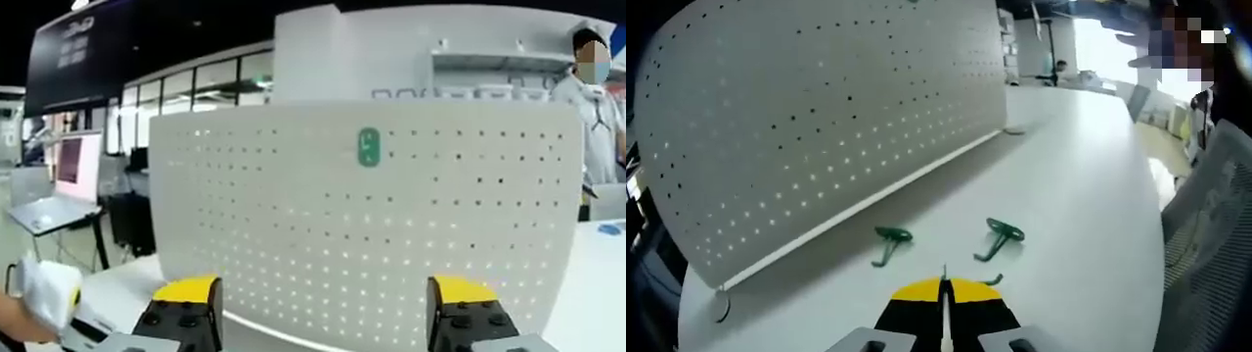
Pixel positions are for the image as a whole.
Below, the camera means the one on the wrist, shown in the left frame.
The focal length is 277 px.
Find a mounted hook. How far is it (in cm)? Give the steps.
Pixel: (367, 146)
Edge pixels: (369, 128), (369, 167)
Size in pixels = 167 - 128 = 39 px
Real size: about 4.5 cm
Distance = focal length * real size / size in pixels = 277 * 4.5 / 39 = 32.0 cm
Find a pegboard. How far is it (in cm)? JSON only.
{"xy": [424, 219], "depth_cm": 29.5}
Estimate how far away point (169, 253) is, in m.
0.476
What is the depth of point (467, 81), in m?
2.312
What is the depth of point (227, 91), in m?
4.017
